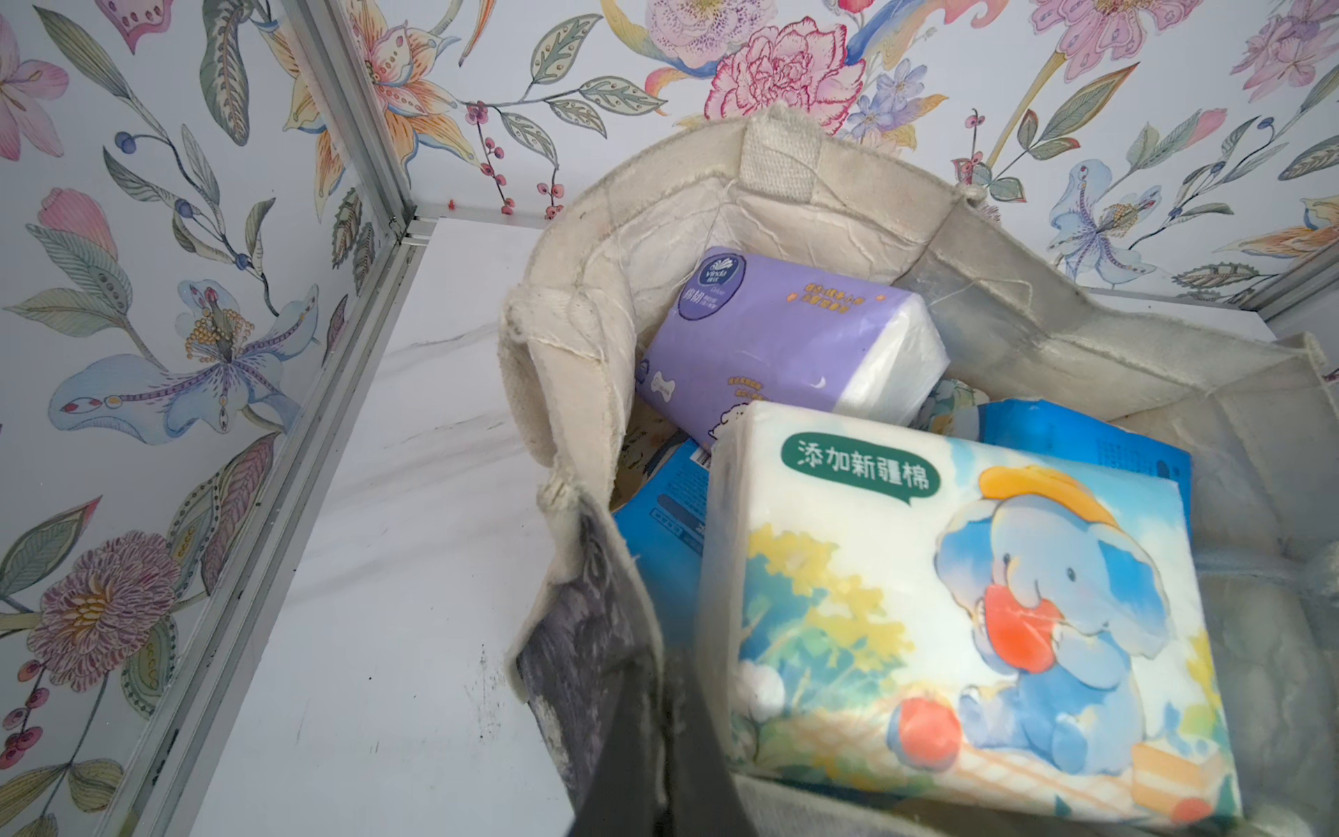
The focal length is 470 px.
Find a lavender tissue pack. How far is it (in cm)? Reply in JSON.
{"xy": [783, 333], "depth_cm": 18.7}
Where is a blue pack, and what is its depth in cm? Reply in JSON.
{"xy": [1025, 425], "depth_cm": 18.3}
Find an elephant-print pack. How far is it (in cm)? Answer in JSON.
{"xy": [955, 620], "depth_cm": 11.4}
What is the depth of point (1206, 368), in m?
0.18
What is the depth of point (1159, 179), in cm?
55.6
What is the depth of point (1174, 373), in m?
0.18
